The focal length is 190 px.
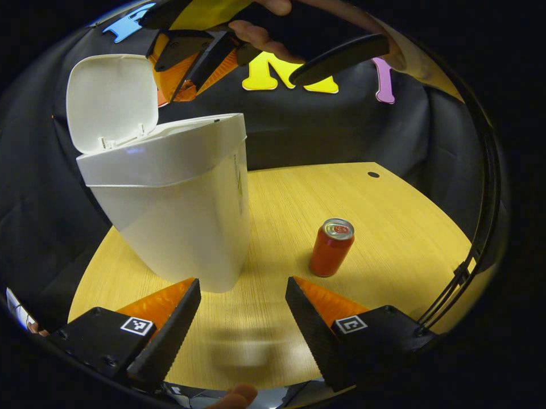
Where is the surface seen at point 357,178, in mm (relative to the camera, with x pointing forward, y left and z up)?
(627, -320, 109)

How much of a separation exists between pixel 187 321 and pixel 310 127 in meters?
0.649

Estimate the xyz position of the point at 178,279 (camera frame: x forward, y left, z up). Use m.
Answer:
(0.252, 0.155, -0.146)

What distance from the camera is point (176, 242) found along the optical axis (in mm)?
182

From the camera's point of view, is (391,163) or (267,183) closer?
(267,183)

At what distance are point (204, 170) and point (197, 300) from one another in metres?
0.125

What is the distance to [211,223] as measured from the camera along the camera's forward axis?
18.2 centimetres

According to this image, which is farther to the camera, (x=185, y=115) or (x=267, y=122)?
(x=267, y=122)

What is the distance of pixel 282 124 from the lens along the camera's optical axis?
539 mm

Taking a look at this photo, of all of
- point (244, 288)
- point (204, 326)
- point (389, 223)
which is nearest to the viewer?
point (204, 326)

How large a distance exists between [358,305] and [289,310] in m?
0.193

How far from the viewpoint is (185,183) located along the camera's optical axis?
140 millimetres

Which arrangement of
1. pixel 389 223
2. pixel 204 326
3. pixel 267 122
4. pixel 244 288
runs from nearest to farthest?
pixel 204 326 < pixel 244 288 < pixel 389 223 < pixel 267 122

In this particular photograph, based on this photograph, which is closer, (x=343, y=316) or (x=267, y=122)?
(x=343, y=316)

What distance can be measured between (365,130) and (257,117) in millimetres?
452

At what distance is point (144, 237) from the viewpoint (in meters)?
0.184

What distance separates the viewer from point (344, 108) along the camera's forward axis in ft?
1.782

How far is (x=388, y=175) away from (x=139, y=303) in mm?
868

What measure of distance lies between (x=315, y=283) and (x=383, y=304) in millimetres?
145

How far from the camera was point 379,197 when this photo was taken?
0.529 metres

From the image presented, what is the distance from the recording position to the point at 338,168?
0.700m

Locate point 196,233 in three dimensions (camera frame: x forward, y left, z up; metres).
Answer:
(0.177, 0.080, -0.035)

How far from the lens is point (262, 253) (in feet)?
1.154
